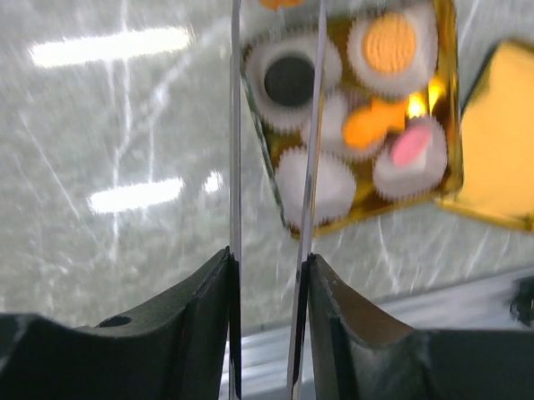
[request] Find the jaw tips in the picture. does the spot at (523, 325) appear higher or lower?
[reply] In the picture, the spot at (523, 325) appears lower than the jaw tips.
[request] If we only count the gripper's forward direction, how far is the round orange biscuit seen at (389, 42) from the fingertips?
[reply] 23 centimetres forward.
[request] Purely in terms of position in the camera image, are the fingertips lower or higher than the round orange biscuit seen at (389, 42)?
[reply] In the camera image, the fingertips appear lower than the round orange biscuit seen at (389, 42).
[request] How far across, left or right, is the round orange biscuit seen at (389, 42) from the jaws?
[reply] Looks like 9 centimetres to the right.
